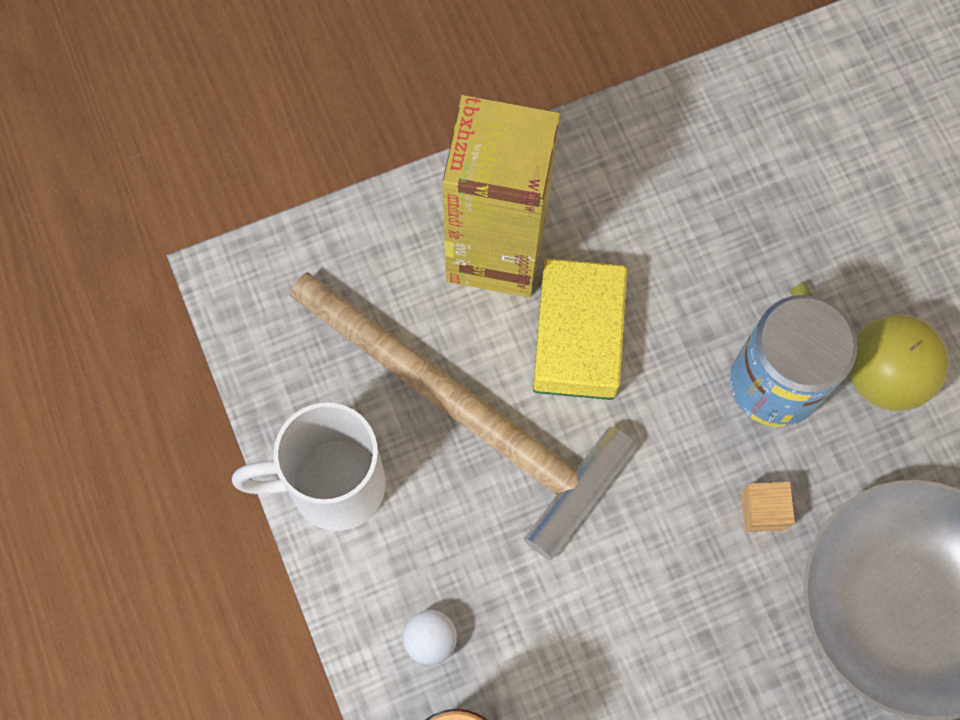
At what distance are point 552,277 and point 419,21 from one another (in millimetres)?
1052

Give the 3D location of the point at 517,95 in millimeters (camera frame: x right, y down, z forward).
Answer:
(54, -380, 2017)

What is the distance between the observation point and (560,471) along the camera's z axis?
1.070m

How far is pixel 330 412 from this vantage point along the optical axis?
1015 millimetres

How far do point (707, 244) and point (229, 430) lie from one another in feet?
2.966

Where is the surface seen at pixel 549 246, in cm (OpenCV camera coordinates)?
(5.7, -9.3, 115.1)

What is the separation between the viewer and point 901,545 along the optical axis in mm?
1077

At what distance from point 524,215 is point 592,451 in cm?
20.6

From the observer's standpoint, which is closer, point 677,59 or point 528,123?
point 528,123

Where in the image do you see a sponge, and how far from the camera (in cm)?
(580, 329), 108.9 cm

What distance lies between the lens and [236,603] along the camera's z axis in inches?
70.94

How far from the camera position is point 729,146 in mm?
1179

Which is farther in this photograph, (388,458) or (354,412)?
(388,458)

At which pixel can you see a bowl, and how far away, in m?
(891, 597), 1.066 m

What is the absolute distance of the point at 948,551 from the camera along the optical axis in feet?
3.523

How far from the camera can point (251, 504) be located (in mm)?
1840

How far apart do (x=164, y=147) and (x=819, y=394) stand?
123.6cm

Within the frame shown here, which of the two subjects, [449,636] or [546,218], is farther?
[546,218]

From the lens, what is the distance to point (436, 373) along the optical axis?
1094mm
